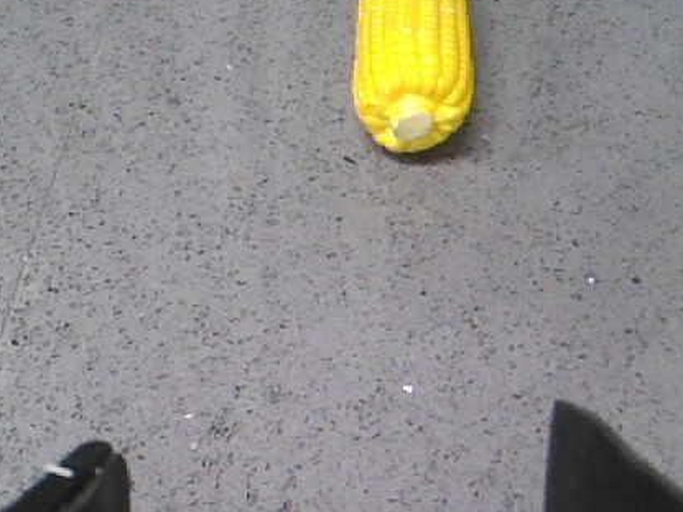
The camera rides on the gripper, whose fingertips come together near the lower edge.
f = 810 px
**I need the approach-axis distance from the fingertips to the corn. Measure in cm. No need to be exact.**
22 cm

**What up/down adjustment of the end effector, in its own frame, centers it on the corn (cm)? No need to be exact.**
up by 3 cm

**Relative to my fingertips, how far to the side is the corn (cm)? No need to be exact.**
right by 3 cm

